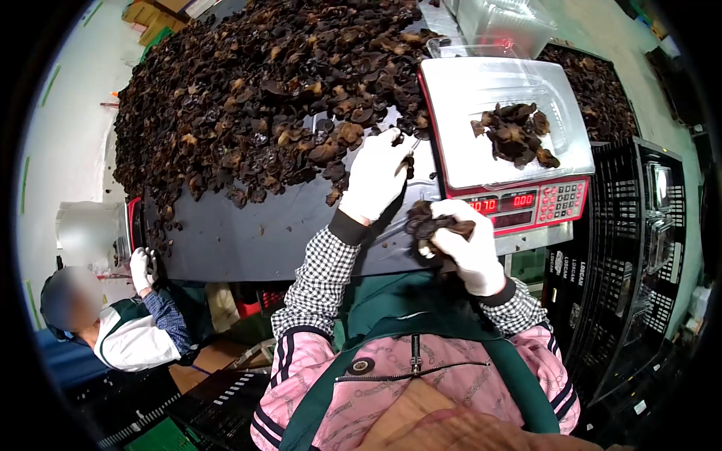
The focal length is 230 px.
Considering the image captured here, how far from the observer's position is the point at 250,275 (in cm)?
49.7

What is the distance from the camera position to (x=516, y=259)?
111.8 cm

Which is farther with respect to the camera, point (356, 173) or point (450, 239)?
point (356, 173)

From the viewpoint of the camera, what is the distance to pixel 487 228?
0.804 feet

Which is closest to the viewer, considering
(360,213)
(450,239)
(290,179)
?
(450,239)

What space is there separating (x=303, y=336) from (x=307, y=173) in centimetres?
30.5

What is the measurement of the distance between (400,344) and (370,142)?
29.5cm

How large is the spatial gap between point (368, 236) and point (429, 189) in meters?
0.14

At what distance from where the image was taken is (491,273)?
24.4 centimetres

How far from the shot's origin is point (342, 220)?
0.34 meters

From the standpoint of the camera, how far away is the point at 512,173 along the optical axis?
286 mm

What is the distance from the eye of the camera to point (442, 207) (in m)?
0.25

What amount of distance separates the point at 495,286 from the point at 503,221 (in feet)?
0.47

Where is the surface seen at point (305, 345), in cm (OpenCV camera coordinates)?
(-8.9, 17.6, 28.6)

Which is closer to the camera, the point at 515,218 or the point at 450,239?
the point at 450,239

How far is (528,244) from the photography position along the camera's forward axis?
1.231 ft

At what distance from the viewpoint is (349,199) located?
0.34 meters

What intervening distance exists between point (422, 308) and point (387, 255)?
0.12 metres

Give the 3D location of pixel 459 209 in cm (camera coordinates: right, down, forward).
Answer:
(10.3, -1.4, 24.7)

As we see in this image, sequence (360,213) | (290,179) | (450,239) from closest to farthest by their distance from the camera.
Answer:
(450,239), (360,213), (290,179)

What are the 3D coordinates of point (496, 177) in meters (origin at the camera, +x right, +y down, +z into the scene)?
(0.185, -0.063, 0.292)

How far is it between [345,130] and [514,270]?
1238 millimetres
